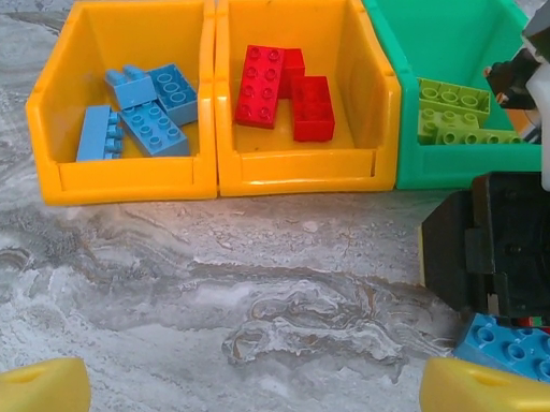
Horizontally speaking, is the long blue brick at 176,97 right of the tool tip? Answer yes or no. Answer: no
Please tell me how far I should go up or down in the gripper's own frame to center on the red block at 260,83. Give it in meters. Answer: up: 0.027
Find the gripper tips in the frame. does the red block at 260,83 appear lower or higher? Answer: higher
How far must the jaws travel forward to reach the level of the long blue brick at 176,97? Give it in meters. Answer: 0.303
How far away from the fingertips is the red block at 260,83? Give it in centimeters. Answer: 29.5
